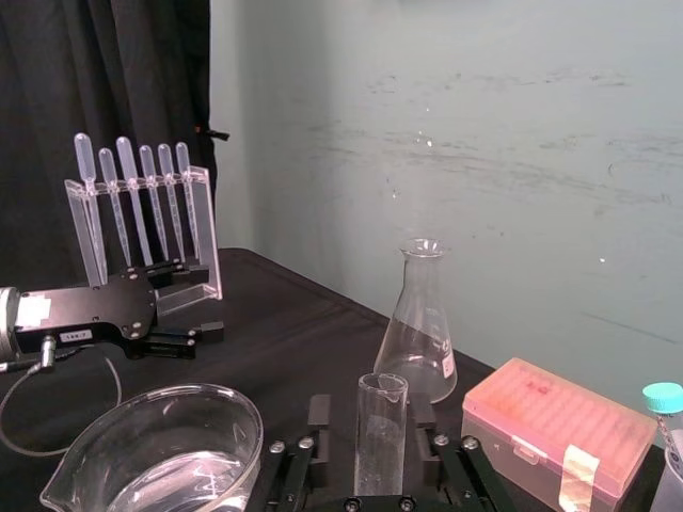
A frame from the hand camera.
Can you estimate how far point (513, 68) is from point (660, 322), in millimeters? They're about 403 millimeters apart.
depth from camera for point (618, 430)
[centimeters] About 30.1 centimeters from the camera.
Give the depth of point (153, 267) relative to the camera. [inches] 15.4 inches.
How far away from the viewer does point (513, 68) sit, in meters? Depth: 0.607 meters.
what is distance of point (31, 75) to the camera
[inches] It's about 35.2 inches away.
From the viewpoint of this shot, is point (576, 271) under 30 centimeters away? Nope
